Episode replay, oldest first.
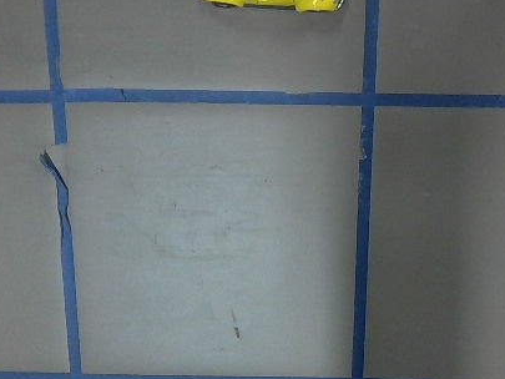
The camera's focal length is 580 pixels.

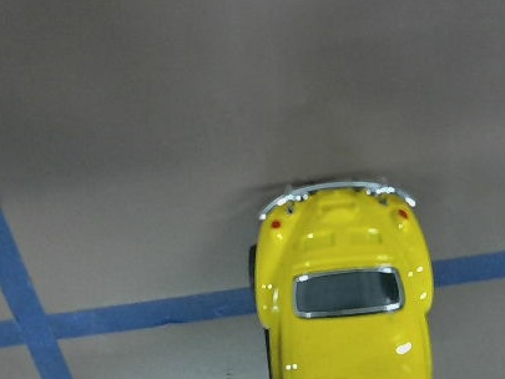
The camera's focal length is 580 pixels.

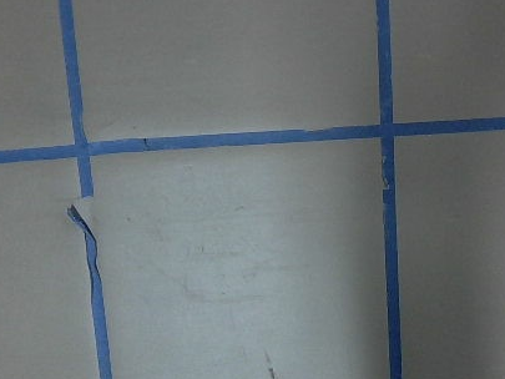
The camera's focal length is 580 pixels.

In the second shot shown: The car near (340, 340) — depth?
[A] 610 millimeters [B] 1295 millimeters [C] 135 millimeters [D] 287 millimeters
C

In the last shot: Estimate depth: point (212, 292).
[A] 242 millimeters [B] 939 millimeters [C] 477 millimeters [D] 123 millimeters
C

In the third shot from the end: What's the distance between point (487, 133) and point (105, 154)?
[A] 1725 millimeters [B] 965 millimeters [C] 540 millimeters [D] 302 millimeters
D

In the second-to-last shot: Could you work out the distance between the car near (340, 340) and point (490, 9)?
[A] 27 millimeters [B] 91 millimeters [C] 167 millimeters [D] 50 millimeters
B

